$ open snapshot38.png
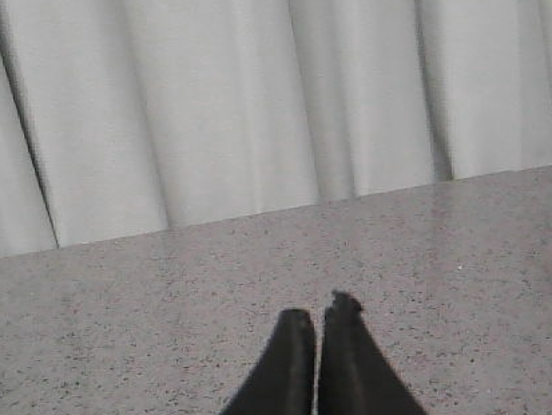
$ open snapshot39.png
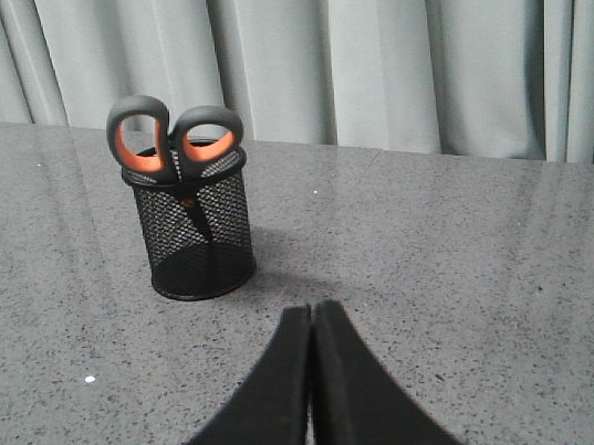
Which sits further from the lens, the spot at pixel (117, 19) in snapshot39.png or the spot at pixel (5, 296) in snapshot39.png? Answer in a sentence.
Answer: As for the spot at pixel (5, 296) in snapshot39.png and the spot at pixel (117, 19) in snapshot39.png, the farther away is the spot at pixel (117, 19) in snapshot39.png.
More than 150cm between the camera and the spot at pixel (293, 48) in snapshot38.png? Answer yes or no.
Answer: no
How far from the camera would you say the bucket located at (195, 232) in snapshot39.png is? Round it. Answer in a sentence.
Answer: The distance from the camera to the bucket located at (195, 232) in snapshot39.png is 38cm.
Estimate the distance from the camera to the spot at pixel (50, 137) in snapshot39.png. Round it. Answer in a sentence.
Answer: The spot at pixel (50, 137) in snapshot39.png appears at a camera distance of 79cm.
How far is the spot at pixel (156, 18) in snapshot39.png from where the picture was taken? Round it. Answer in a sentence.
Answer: The z-distance from the camera to the spot at pixel (156, 18) in snapshot39.png is 69cm.
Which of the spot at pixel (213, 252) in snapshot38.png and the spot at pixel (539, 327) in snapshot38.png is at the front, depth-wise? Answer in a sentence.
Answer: In the depth comparison of the spot at pixel (213, 252) in snapshot38.png and the spot at pixel (539, 327) in snapshot38.png, the closer one is the spot at pixel (539, 327) in snapshot38.png.
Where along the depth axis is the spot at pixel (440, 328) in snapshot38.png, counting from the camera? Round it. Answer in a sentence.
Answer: The spot at pixel (440, 328) in snapshot38.png lies at roughly 45cm from the camera.
